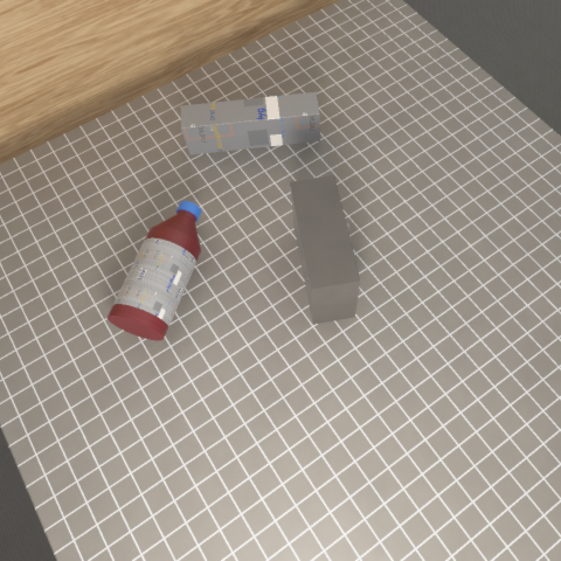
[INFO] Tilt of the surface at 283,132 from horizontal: 90°
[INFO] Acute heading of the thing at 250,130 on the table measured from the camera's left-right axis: 5°
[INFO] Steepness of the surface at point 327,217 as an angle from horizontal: 0°
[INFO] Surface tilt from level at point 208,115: 0°
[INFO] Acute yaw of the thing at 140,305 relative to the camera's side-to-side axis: 73°
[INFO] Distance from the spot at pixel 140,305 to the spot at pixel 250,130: 12.1 inches
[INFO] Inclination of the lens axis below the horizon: 64°
